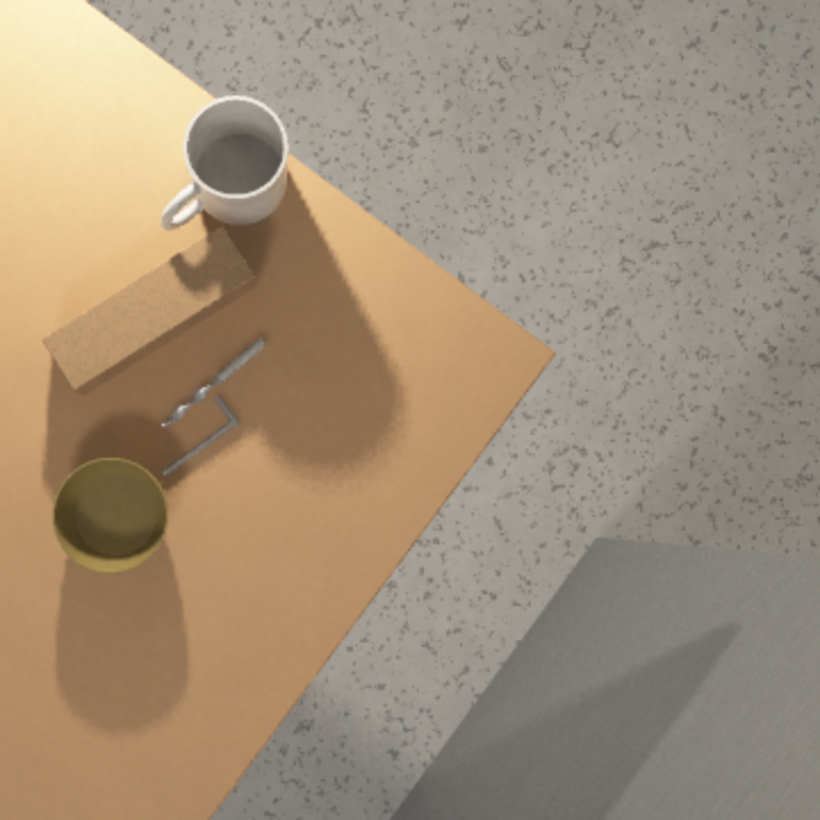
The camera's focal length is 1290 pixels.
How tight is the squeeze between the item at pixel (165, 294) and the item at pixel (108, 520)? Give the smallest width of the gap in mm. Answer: 58
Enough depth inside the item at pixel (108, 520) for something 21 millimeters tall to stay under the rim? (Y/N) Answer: Y
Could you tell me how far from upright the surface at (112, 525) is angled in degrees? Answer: 90
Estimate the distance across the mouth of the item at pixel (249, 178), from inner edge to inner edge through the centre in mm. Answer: 77
